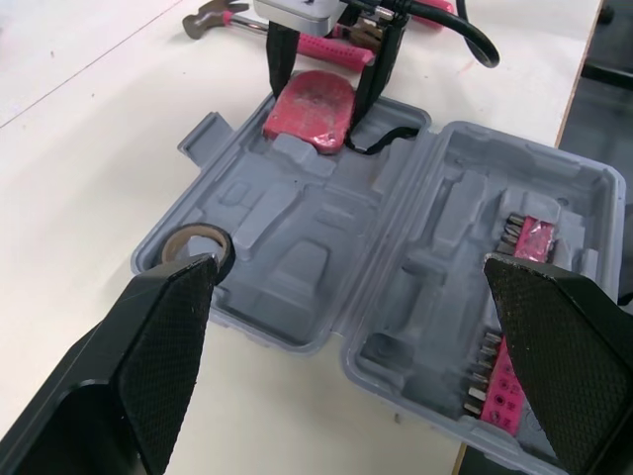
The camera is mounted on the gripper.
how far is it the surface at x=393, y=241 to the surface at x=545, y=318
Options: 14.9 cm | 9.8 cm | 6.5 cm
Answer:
14.9 cm
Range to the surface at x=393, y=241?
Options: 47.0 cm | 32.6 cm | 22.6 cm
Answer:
22.6 cm
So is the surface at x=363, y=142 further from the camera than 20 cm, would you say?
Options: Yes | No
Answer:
Yes
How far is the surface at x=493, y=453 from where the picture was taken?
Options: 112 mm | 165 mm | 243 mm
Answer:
165 mm
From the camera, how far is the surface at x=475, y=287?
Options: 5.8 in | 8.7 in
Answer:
8.7 in
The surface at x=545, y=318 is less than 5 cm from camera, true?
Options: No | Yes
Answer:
No
